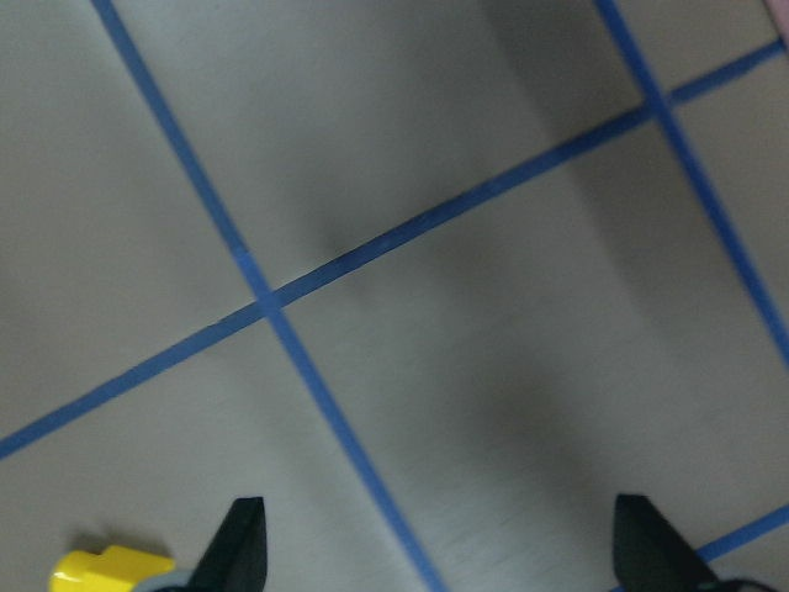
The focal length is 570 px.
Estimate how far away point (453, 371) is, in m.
0.312
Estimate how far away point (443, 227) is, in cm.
30.3
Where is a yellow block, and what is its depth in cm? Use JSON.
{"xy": [111, 570], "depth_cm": 30.7}
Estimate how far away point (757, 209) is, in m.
0.301
